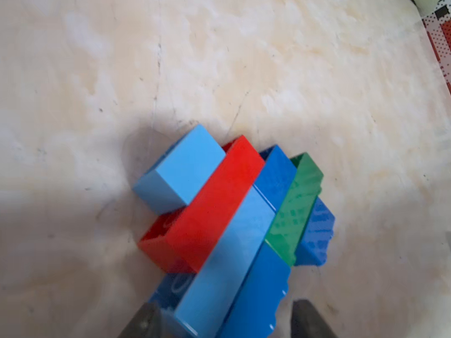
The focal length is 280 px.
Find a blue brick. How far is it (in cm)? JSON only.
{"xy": [169, 186], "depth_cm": 11.4}
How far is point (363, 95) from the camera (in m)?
0.307
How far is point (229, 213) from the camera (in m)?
0.126
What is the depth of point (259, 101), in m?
0.204
